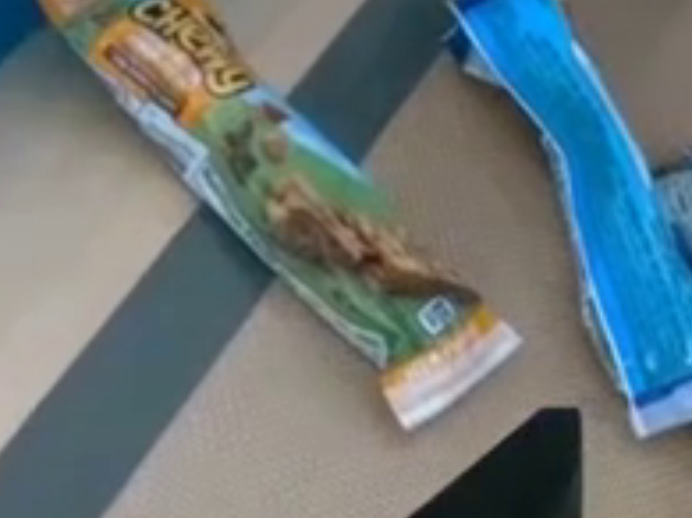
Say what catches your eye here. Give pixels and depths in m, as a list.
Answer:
- brown bar [278, 186]: 0.281 m

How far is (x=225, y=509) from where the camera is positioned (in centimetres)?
26.6

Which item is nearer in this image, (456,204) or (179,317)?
(179,317)

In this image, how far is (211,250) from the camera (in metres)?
0.29

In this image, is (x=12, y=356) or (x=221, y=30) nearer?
(x=12, y=356)

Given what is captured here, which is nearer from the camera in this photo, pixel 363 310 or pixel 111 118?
pixel 363 310

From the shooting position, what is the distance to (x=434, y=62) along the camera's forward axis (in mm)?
331

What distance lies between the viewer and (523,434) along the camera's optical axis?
96 mm

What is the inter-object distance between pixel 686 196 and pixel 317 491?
127mm

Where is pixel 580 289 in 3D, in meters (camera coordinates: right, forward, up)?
(0.064, 0.307, -0.008)

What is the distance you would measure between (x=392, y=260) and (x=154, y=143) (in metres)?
0.07

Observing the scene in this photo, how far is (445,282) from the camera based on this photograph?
283mm

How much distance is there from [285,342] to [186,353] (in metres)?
0.02

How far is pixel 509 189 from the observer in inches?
12.47

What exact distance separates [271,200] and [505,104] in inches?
3.35

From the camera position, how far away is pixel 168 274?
28.8 cm

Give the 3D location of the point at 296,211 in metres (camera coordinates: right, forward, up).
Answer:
(-0.010, 0.280, 0.011)

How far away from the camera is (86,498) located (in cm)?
26.2
